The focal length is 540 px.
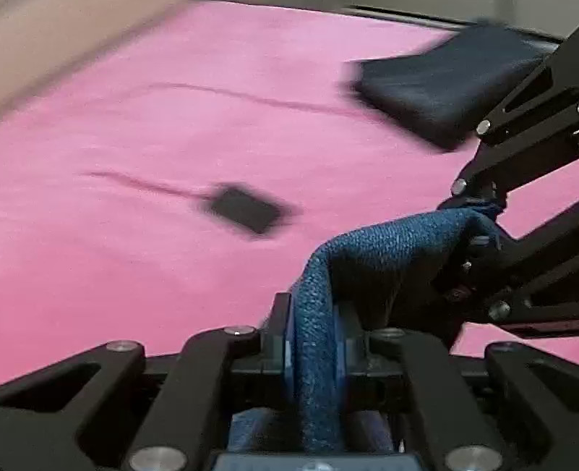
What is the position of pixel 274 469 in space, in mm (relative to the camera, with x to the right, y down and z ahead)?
(-2, 30, 65)

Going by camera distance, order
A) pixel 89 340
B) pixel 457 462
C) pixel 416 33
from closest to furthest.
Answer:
pixel 457 462 → pixel 89 340 → pixel 416 33

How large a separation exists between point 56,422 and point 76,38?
187.9cm

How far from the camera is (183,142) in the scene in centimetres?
112.5

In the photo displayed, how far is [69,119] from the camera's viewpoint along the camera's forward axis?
1413mm

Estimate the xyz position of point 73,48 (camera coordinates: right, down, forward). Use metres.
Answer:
(-0.753, -0.629, 1.677)

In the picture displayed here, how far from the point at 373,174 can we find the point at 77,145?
0.78m

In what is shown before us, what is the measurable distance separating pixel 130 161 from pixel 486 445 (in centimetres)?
114.0

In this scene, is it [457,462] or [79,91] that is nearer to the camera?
[457,462]

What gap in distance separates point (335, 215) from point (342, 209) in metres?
0.02

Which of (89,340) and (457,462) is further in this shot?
(89,340)

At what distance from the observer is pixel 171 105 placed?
50.43 inches

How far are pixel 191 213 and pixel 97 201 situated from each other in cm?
24.7

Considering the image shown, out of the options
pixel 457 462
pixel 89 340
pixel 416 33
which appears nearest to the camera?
pixel 457 462

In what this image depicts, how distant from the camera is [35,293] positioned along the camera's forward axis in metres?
0.88

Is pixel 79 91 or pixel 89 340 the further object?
pixel 79 91

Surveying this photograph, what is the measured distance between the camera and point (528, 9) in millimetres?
1930

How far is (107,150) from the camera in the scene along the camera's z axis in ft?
3.94

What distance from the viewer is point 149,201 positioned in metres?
1.00

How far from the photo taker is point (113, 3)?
67.45 inches

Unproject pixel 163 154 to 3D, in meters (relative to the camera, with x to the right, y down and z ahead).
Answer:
(-0.266, -0.168, 1.112)

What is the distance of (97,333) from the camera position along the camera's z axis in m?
0.78

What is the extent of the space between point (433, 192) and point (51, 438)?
790 millimetres
